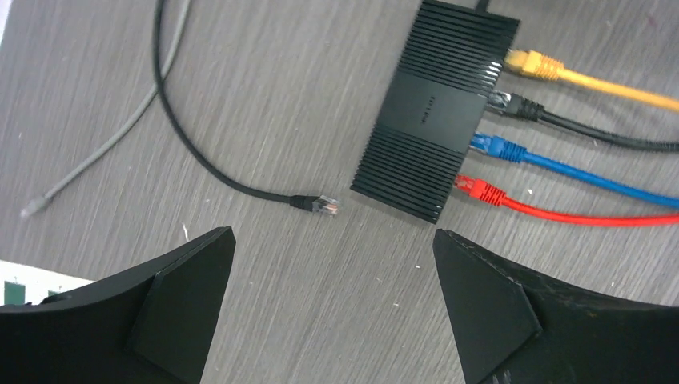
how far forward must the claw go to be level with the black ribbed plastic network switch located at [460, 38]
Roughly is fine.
About 14 centimeters.
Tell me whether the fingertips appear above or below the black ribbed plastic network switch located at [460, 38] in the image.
In the image, the fingertips are below the black ribbed plastic network switch located at [460, 38].
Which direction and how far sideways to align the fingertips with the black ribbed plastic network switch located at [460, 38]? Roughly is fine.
Best guess: 8 centimeters to the right.
